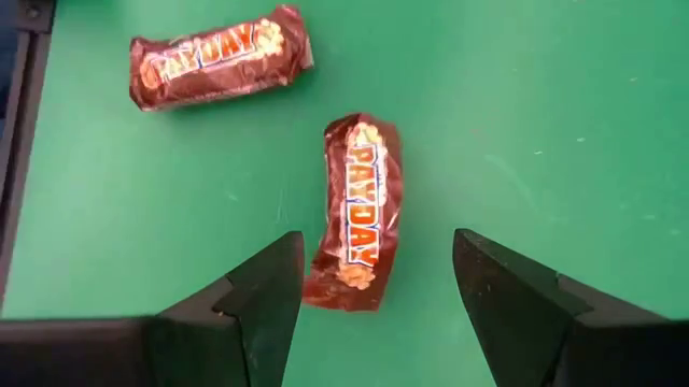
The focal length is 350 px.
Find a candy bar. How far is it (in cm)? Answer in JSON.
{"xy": [221, 63], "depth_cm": 17.2}
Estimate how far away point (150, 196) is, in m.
0.193
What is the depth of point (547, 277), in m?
0.073
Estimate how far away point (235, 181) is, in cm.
19.0
